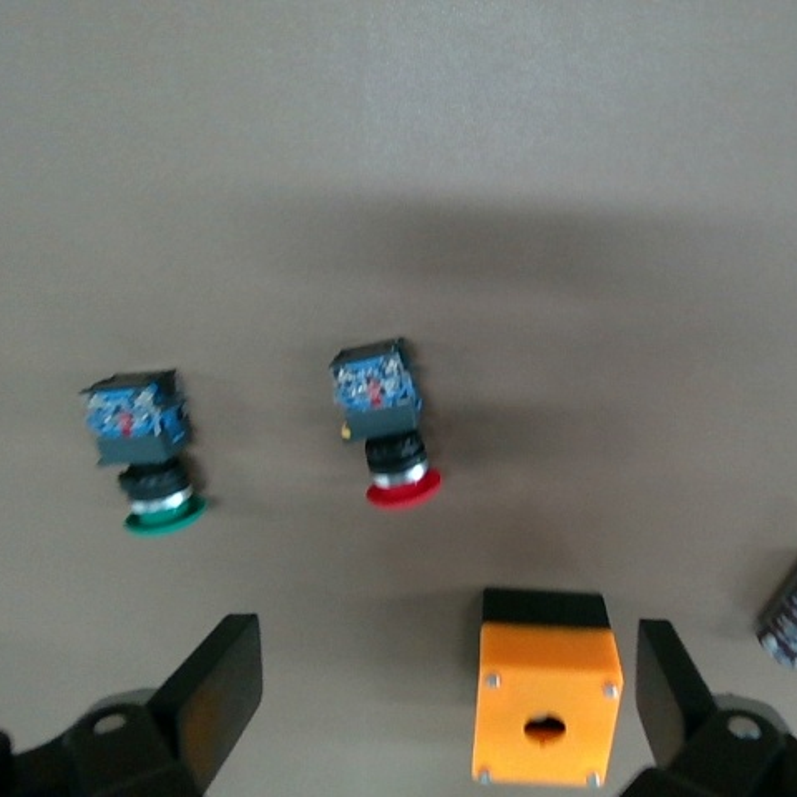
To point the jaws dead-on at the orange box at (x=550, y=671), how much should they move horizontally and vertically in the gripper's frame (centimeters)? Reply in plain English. The in-plane displacement from the gripper axis to the orange box at (x=550, y=671) amounts to 4 centimeters to the right and 9 centimeters down.
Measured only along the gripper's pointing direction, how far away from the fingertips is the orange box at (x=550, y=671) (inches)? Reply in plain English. Projected onto the approach axis, the distance from the fingertips to the orange box at (x=550, y=671) comes to 6 inches.
